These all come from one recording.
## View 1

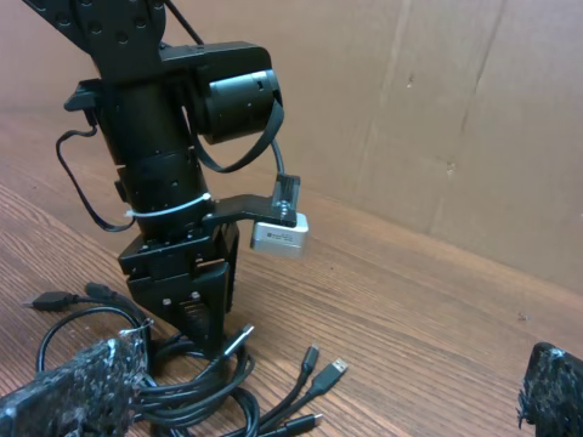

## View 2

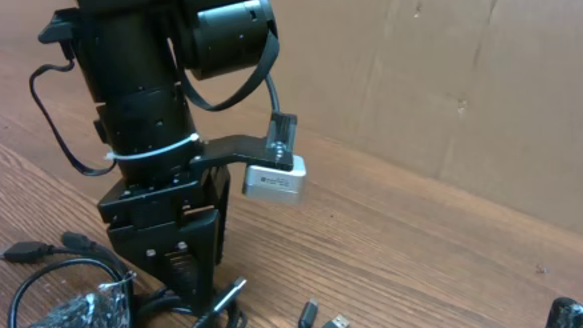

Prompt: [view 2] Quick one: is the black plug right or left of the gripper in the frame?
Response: Left

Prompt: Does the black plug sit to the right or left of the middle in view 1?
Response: Left

